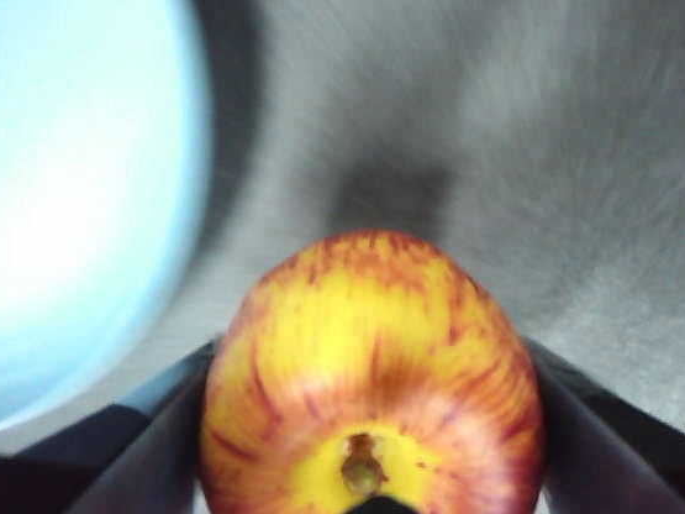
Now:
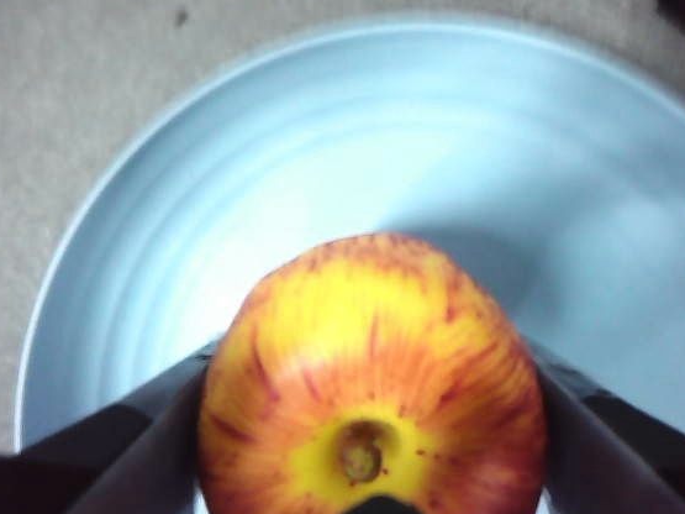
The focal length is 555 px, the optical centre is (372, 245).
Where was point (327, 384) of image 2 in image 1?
moved
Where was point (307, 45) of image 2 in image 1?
out of view
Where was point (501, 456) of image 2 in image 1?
moved
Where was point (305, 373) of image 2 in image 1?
moved
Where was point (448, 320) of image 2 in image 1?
moved
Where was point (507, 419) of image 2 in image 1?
moved
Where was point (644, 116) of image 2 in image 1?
out of view
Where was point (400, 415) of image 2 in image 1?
moved
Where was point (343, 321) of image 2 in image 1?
moved
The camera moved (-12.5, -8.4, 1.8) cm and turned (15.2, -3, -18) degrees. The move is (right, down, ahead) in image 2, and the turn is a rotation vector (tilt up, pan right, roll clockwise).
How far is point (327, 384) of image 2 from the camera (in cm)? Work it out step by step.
In image 1: it moved, so can't triangulate
Estimated depth ≈ 8.6 cm
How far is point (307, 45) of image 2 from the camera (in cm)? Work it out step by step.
In image 1: out of view, so can't triangulate
Estimated depth ≈ 13.6 cm
